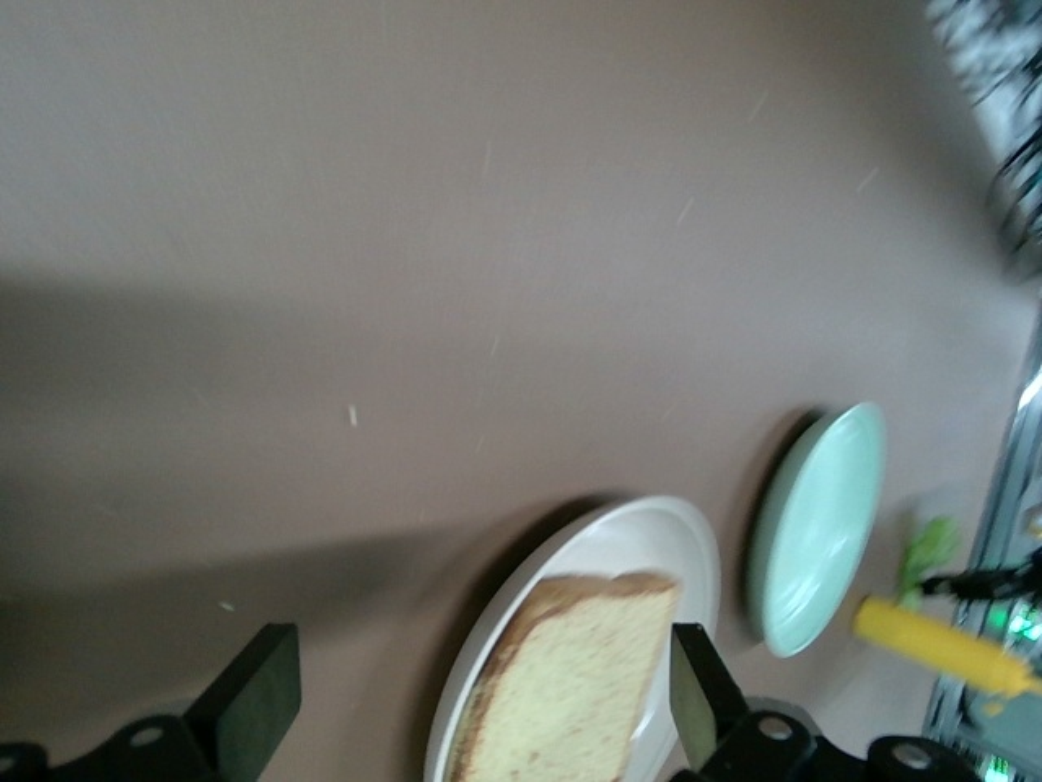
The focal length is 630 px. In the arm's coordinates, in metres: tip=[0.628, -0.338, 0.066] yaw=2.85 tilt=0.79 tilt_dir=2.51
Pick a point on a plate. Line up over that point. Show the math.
Plate: pixel (816, 520)
Going straight down, the gripper lands at: (347, 534)
Offset right in the image ≈ 0.407 m
Offset up in the image ≈ -0.161 m (measured in the arm's xy plane; from this camera angle, the point appears above the landing spot)
Image right, in the arm's axes = (cos(yaw), sin(yaw)) = (cos(2.85), sin(2.85)) = (-0.958, 0.287)
Image up, in the arm's axes = (-sin(yaw), cos(yaw)) = (-0.287, -0.958)
Move = offset right × image right + offset up × image up = 0.407 × (-0.958, 0.287) + (-0.161) × (-0.287, -0.958) = (-0.344, 0.271) m
Target = tip + move = (0.628, -0.338) + (-0.344, 0.271) = (0.284, -0.067) m
Distance to move = √((-0.344)² + 0.271²) = 0.438 m
Lined up already (within 0.02 m)? 0.438 ≥ 0.02, so no
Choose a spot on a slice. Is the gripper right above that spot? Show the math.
Slice: pixel (556, 704)
Going straight down, the gripper lands at: (347, 534)
Offset right in the image ≈ 0.076 m
Offset up in the image ≈ -0.110 m
Image right, in the arm's axes = (cos(yaw), sin(yaw)) = (cos(2.85), sin(2.85)) = (-0.958, 0.287)
Image up, in the arm's axes = (-sin(yaw), cos(yaw)) = (-0.287, -0.958)
Move = offset right × image right + offset up × image up = 0.076 × (-0.958, 0.287) + (-0.110) × (-0.287, -0.958) = (-0.041, 0.127) m
Target = tip + move = (0.628, -0.338) + (-0.041, 0.127) = (0.587, -0.211) m
Distance to move = √((-0.041)² + 0.127²) = 0.133 m
Lined up (within 0.02 m)? 0.133 ≥ 0.02, so no
